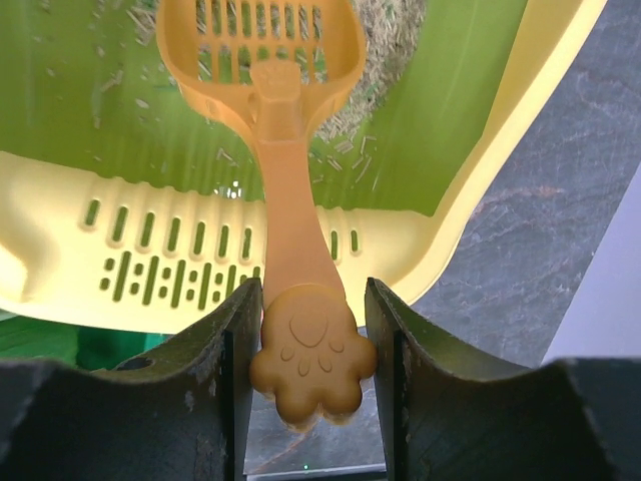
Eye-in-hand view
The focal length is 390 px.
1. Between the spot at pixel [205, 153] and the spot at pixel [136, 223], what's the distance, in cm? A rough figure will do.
9 cm
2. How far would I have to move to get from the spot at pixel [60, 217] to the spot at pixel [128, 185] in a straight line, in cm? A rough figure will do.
3 cm
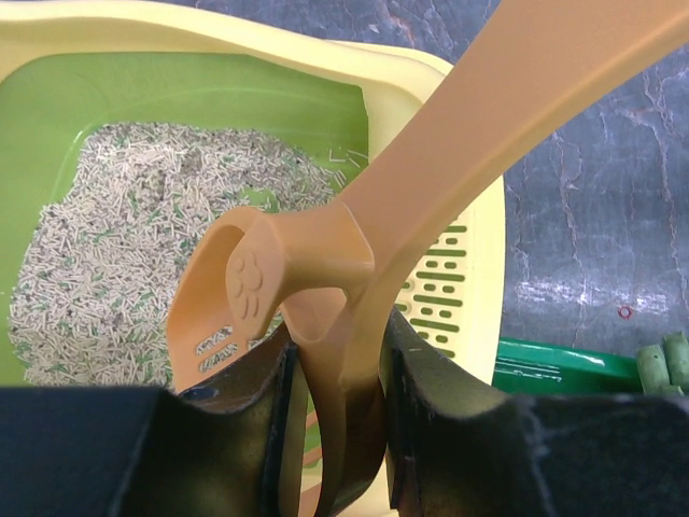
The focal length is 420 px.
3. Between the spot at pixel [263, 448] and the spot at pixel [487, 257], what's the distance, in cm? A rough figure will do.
18 cm
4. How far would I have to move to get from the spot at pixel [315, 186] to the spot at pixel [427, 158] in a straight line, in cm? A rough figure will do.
26 cm
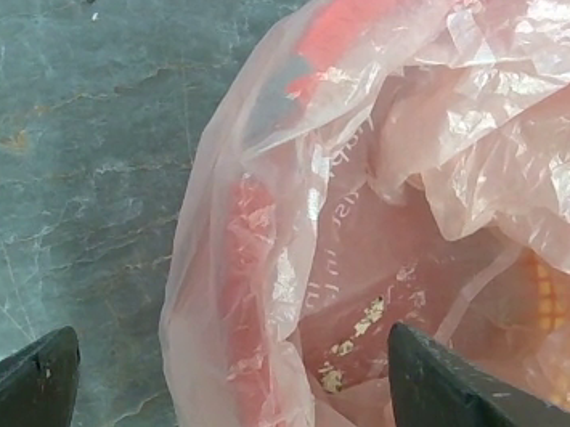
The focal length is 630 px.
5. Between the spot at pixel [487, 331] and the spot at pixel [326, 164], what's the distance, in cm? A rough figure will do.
19 cm
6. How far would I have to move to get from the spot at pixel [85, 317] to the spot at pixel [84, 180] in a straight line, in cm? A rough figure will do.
8 cm
